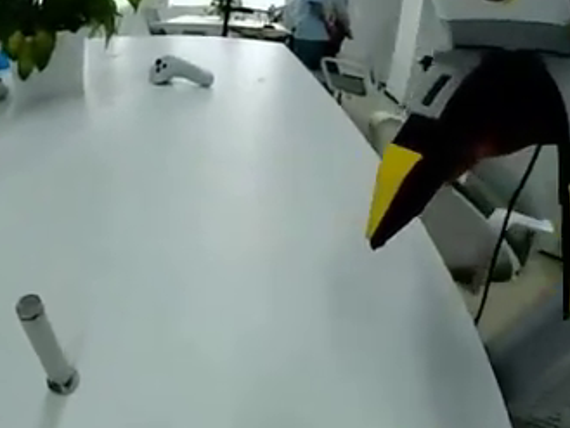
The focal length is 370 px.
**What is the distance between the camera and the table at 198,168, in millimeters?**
351 millimeters

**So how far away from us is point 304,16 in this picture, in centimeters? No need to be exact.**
258 centimeters

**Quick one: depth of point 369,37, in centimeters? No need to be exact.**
464 centimeters

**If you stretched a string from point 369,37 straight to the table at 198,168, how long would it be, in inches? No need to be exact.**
201 inches

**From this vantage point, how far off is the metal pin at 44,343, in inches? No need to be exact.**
5 inches

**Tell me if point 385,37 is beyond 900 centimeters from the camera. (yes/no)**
No

